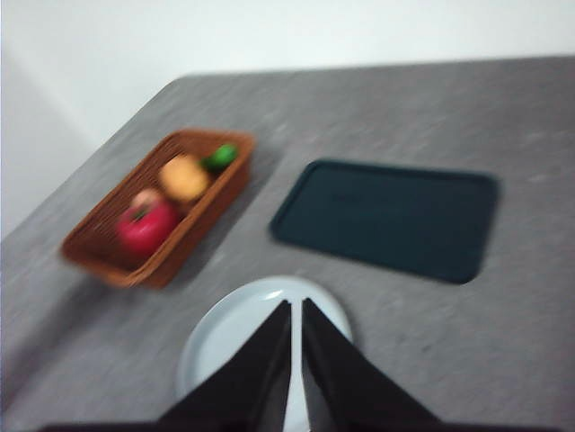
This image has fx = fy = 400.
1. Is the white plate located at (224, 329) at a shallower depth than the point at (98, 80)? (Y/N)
Y.
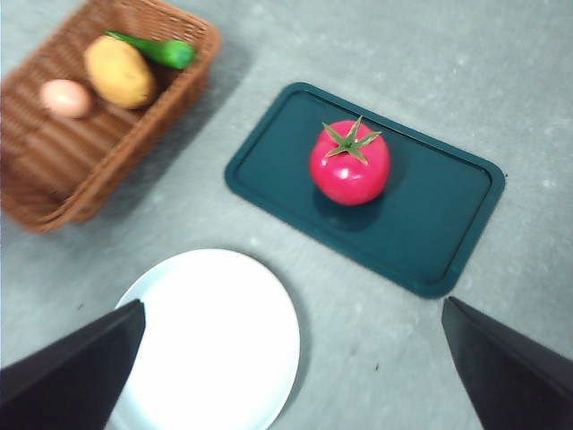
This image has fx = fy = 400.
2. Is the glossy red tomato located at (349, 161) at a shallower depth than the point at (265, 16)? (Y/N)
Y.
